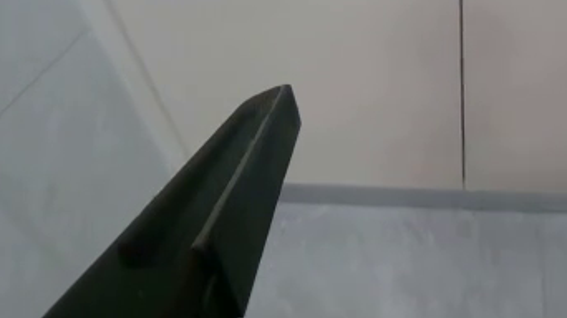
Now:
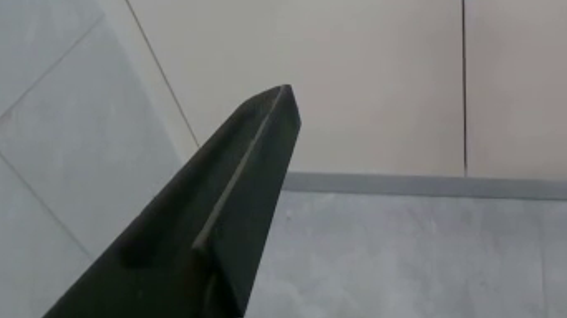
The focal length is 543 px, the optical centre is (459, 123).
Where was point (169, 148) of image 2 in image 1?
[160, 160]
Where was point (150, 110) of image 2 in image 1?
[138, 121]
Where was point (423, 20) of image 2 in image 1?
[419, 31]
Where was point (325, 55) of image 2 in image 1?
[319, 66]
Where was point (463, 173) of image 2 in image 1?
[461, 185]
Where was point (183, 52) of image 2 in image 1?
[172, 62]
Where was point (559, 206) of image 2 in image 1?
[559, 217]
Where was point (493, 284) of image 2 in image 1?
[491, 298]
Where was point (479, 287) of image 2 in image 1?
[477, 301]
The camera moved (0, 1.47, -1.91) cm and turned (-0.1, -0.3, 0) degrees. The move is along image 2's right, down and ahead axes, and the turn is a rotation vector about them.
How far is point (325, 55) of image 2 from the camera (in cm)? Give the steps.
In image 1: (319, 66)
Lens distortion: small
Without the rotation = (319, 66) rotated by (0.1, 0.3, 0) degrees = (322, 65)
Shift in y = 65 − 55 = 10 px
Pixels from centre = 65 − 123 = -58 px
Depth = (focal length × move down − pixels from centre × move ahead) / shift = (543 × 1.47 − (-58) × (-1.91)) / 10 = (798.21 − 110.78) / 10 = 687.43 / 10 = 68.7 cm
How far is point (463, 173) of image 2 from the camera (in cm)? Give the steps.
In image 1: (461, 185)
Lens distortion: small
Without the rotation = (461, 185) rotated by (0.1, 0.3, 0) degrees = (464, 184)
Shift in y = 184 − 173 = 11 px
Pixels from centre = 184 − 123 = 61 px
Depth = (focal length × move down − pixels from centre × move ahead) / shift = (543 × 1.47 − 61 × (-1.91)) / 11 = (798.21 − (-116.51)) / 11 = 914.72 / 11 = 83.2 cm
